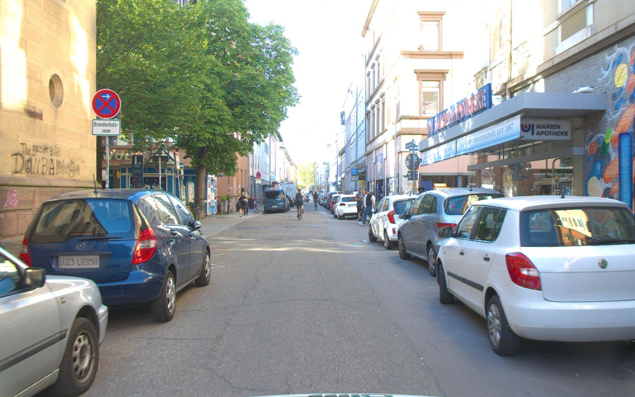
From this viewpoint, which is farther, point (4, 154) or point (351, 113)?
point (351, 113)

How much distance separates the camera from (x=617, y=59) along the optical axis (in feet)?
33.5

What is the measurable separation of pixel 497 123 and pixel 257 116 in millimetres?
16790

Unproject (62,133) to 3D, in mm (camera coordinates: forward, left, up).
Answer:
(13320, 6491, 1476)

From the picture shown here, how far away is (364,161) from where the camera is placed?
53425 mm

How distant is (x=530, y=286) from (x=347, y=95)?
67110mm

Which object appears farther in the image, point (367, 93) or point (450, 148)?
point (367, 93)

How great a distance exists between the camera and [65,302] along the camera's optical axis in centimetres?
392

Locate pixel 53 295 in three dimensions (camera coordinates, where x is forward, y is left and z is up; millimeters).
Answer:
(3783, 1911, -674)

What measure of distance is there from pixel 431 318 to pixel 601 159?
6.23 meters

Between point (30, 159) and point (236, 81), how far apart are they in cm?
1672

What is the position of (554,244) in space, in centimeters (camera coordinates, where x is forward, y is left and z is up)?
(449, -195, -39)

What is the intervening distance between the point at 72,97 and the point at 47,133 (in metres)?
1.76

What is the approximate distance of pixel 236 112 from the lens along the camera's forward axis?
27266 millimetres

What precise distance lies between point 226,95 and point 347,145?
50.9 meters

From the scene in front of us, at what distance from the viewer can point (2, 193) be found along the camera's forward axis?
34.2ft

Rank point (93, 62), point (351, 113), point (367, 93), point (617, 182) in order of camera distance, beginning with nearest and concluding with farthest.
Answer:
1. point (617, 182)
2. point (93, 62)
3. point (367, 93)
4. point (351, 113)

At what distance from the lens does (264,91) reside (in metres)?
27.9

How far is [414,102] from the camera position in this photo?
3263 cm

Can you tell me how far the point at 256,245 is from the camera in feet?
52.4

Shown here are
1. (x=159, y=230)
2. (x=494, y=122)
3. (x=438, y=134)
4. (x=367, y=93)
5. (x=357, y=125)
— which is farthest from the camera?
(x=357, y=125)

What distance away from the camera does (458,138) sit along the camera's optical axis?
15205 millimetres

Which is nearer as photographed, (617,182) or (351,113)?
(617,182)
